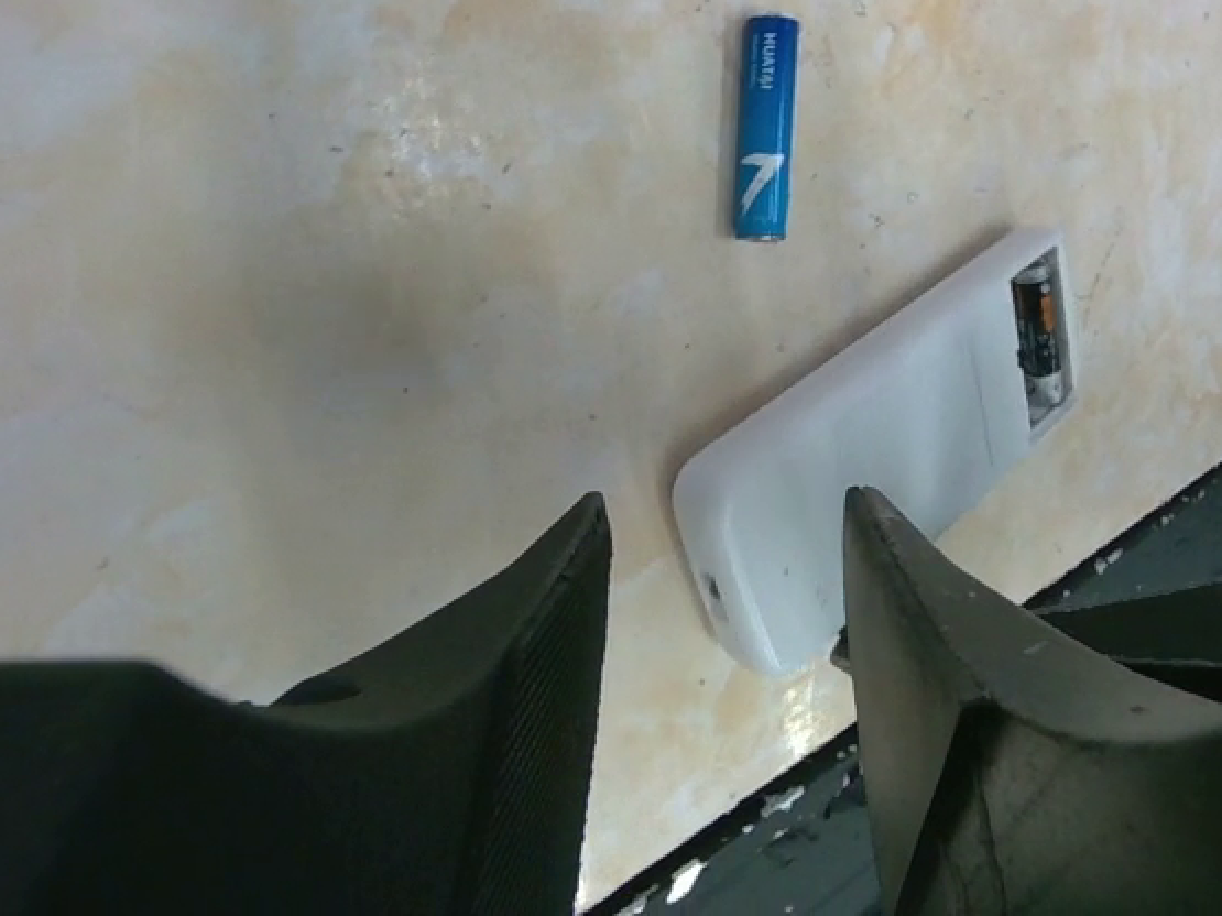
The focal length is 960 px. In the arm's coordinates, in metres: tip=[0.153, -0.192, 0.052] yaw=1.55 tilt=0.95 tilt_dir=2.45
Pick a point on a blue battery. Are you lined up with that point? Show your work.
Blue battery: pixel (767, 89)
Where the gripper would land if it went straight down: (587, 459)
Offset right in the image: about 0.035 m
Offset up in the image: about 0.070 m
Image right, in the arm's axes = (cos(yaw), sin(yaw)) = (cos(1.55), sin(1.55)) = (0.021, 1.000)
Image up, in the arm's axes = (-sin(yaw), cos(yaw)) = (-1.000, 0.021)
Move = offset right * image right + offset up * image up = 0.035 * (0.021, 1.000) + 0.070 * (-1.000, 0.021) = (-0.069, 0.036) m
New position = tip + move = (0.153, -0.192) + (-0.069, 0.036) = (0.084, -0.156) m
Distance to move = sqrt((-0.069)^2 + 0.036^2) = 0.078 m
Lined up (within 0.02 m)? 0.078 >= 0.02, so no
